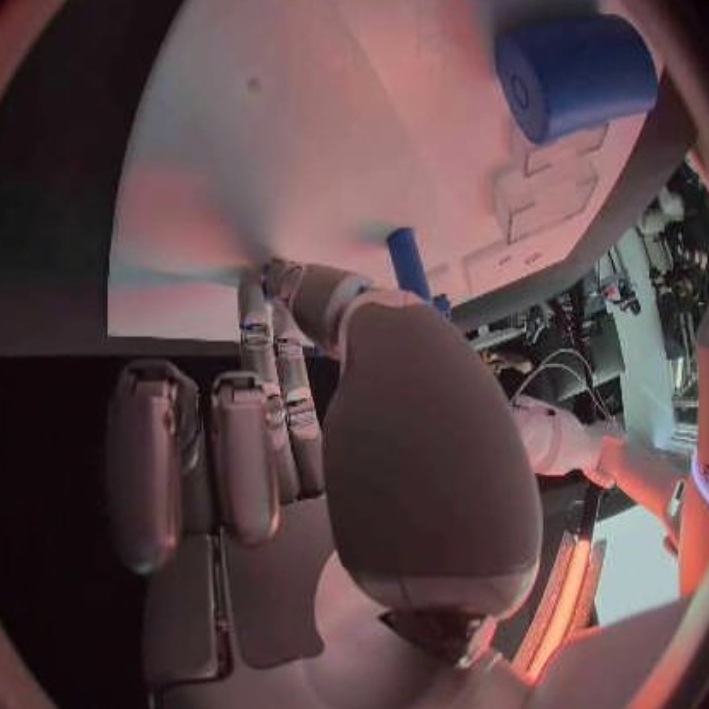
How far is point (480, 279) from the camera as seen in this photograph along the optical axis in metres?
0.24

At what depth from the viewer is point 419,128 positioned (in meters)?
0.08

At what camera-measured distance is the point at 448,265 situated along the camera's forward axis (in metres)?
0.20

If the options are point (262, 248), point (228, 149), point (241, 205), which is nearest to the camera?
point (228, 149)

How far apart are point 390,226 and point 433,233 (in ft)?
0.12

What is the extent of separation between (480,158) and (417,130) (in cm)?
4.3

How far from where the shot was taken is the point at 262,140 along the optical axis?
6.4cm

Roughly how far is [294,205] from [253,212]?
0.77 inches

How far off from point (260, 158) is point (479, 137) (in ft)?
0.32

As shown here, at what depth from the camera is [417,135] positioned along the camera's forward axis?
7.9 cm

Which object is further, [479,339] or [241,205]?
[479,339]

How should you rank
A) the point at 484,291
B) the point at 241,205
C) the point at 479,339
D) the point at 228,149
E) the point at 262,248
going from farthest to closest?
the point at 479,339 > the point at 484,291 > the point at 262,248 > the point at 241,205 > the point at 228,149

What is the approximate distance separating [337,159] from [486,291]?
0.30 m

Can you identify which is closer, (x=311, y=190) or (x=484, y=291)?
(x=311, y=190)

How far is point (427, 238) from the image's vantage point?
0.503 feet

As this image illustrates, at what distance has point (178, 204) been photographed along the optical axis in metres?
0.07

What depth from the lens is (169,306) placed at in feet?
0.41

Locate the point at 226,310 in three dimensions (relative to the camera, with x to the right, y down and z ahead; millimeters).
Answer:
(-101, -29, 162)

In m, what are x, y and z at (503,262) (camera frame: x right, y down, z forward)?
(0.155, -0.077, 0.204)

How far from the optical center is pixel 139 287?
0.314 feet

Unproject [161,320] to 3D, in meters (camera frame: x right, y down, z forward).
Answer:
(-0.147, -0.022, 0.135)

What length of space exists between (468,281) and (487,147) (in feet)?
0.55
